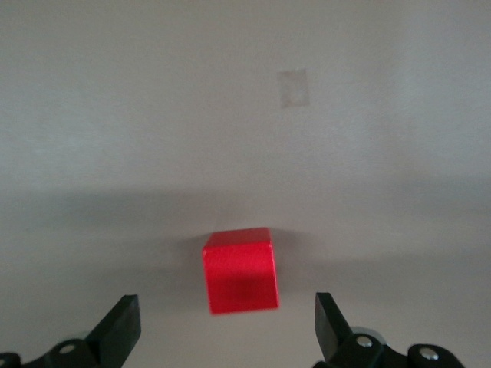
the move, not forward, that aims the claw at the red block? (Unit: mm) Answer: Needs 4 mm to the right and 11 mm up to point at the red block.
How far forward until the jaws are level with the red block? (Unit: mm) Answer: 42 mm more.
